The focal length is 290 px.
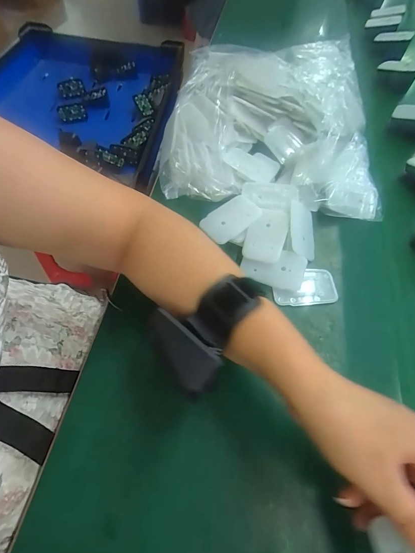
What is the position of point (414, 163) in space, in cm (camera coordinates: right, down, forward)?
(28.0, -15.3, 39.5)

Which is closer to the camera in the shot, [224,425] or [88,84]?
[224,425]

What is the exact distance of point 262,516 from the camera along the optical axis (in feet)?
0.799

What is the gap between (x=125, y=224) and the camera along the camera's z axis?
9.08 inches

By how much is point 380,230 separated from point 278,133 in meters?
0.194

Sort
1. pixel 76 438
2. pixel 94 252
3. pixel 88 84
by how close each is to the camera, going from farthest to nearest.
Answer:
pixel 88 84 > pixel 76 438 > pixel 94 252

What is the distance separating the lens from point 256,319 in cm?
19.9

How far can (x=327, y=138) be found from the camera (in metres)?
0.353

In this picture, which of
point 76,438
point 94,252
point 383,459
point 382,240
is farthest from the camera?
point 382,240

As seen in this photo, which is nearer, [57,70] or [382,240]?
[382,240]

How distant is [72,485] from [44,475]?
0.085ft

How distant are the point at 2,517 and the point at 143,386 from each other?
0.161 meters

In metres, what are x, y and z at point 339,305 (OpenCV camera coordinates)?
(0.140, 0.031, 0.310)

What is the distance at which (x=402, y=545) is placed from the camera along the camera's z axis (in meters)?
0.171

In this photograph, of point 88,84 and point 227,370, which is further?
point 88,84

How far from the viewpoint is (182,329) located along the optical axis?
21.6 cm

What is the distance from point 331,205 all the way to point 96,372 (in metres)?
0.322

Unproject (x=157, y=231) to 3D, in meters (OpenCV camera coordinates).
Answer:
(-0.040, -0.036, 0.235)

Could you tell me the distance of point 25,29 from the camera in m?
0.733

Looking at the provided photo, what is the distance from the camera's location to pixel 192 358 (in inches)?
8.15

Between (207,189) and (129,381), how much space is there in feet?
0.796

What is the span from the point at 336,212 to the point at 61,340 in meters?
0.361

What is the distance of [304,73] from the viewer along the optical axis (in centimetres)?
40.4
